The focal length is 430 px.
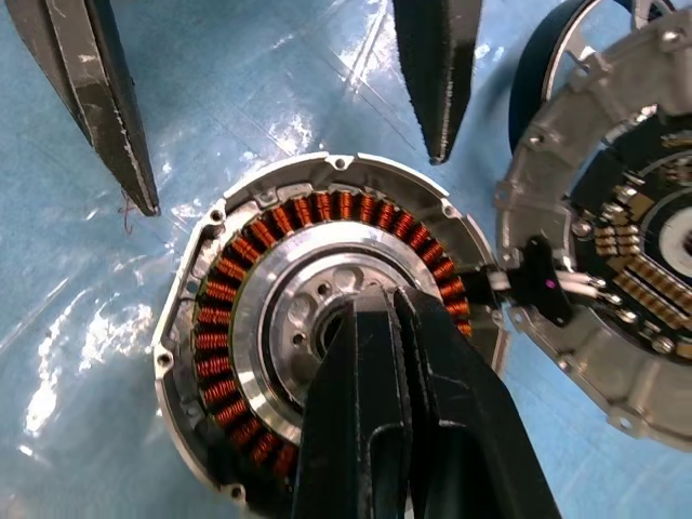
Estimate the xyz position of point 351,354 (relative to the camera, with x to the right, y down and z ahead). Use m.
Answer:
(0.002, 0.015, 0.068)

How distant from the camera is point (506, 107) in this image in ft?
0.577

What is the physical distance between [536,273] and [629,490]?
0.490 ft

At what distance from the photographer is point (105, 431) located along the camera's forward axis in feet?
0.395

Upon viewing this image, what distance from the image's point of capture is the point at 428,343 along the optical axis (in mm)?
70

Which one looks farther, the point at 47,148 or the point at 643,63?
the point at 47,148

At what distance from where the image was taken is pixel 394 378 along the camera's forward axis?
0.208 feet

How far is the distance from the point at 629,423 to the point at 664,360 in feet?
0.060

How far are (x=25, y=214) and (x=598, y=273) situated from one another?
155 millimetres

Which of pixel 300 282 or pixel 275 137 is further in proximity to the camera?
pixel 275 137

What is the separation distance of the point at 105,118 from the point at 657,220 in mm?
122

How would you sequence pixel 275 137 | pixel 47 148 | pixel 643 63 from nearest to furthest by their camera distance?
pixel 643 63, pixel 47 148, pixel 275 137

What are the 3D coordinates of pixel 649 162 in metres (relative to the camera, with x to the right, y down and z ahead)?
(0.072, -0.023, 0.098)

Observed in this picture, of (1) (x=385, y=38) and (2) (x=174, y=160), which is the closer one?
(2) (x=174, y=160)

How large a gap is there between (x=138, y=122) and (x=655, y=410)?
13.7 cm

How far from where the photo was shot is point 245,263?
0.104 m

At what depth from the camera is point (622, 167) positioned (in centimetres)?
10.2

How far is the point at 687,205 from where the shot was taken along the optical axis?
0.313ft

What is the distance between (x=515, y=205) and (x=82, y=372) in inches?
5.11

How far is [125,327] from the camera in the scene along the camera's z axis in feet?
0.406

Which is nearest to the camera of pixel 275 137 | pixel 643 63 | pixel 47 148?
pixel 643 63

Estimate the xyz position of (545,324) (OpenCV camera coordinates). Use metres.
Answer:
(0.057, 0.018, 0.119)

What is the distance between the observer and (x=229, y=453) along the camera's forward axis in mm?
108
